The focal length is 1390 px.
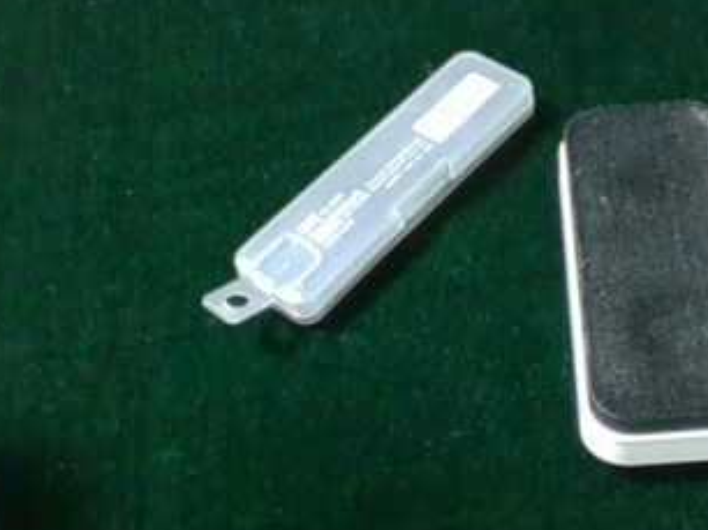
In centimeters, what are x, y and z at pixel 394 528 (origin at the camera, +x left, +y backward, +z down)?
(-1.2, -39.5, 7.4)

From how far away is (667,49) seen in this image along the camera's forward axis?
509 millimetres

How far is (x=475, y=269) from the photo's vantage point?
17.76 inches

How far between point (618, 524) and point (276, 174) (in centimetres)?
18.2

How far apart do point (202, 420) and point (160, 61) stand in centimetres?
17.0

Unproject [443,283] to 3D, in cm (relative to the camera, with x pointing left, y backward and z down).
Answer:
(-2.9, -44.8, 0.6)

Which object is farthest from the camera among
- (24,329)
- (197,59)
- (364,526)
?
(197,59)

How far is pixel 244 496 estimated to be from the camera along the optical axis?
0.411m

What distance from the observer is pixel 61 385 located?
1.468 ft

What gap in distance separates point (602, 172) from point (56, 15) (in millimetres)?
245

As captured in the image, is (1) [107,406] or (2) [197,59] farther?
(2) [197,59]

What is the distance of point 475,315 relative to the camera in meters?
0.439

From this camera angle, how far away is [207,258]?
18.64 inches

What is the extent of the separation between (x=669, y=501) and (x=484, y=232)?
116 mm

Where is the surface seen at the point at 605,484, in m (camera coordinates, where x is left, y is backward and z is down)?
(-0.071, -0.393, 0.062)

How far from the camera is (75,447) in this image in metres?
0.432

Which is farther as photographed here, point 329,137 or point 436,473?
point 329,137

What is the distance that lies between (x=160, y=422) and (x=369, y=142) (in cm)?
11.7

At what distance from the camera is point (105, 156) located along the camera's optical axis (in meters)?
0.512

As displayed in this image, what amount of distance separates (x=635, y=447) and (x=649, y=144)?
11.2 cm

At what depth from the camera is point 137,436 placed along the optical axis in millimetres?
430

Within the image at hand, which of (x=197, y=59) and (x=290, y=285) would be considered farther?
(x=197, y=59)

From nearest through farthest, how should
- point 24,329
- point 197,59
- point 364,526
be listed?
point 364,526
point 24,329
point 197,59
